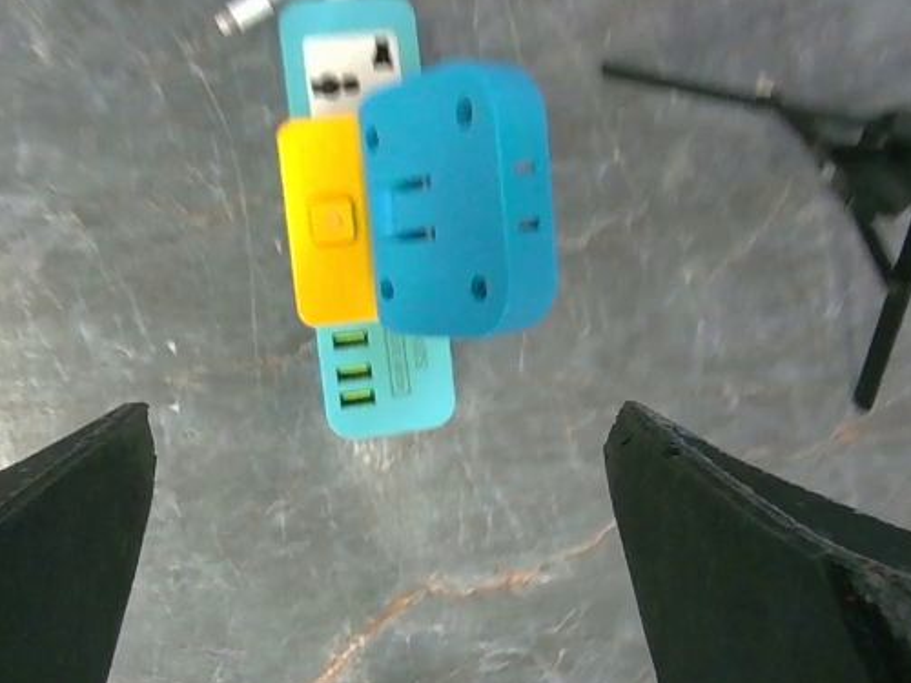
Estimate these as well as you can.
If the teal power strip were moved to exactly where the blue cube adapter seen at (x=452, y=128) is, would it look bigger in the photo? -> yes
If a depth map placed the blue cube adapter at the distance where the teal power strip really is, would the mapped distance for the blue cube adapter be too low or too high? -> too high
